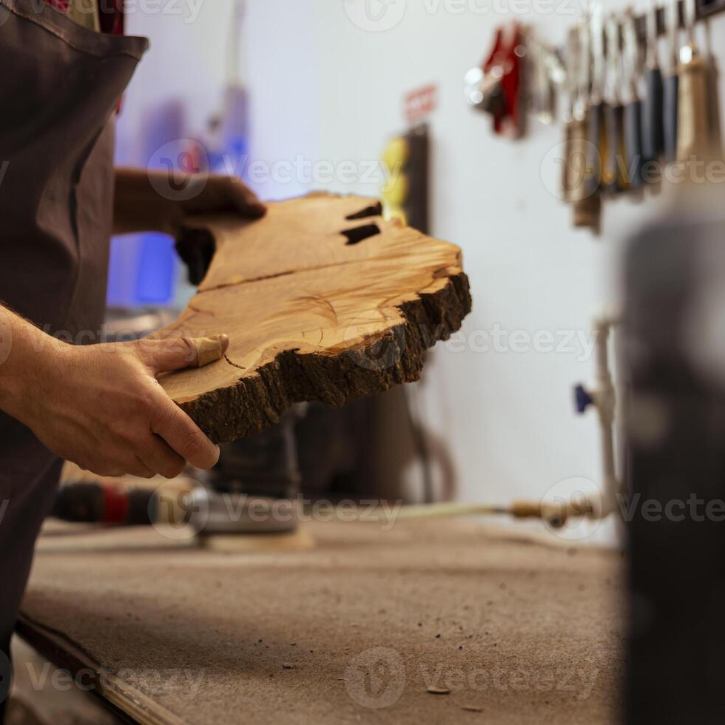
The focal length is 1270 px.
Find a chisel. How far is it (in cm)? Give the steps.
Pixel: (615, 115)
Endpoints: (612, 15), (617, 191)
Span in pixels = √((617 − 612)² + (191 − 15)²) = 176 px
Real span ≈ 21.8 cm
Depth = focal length × real span / span in pixels = 1270 × 21.8 / 176 = 157.3 cm
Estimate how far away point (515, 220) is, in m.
1.812
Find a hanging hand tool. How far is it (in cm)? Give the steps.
Pixel: (585, 143)
Endpoints: (583, 23), (587, 227)
Span in pixels = √((587 − 583)² + (227 − 23)²) = 204 px
Real span ≈ 26.3 cm
Depth = focal length × real span / span in pixels = 1270 × 26.3 / 204 = 163.7 cm
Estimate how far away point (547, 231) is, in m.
1.744
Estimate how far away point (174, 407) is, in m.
0.892
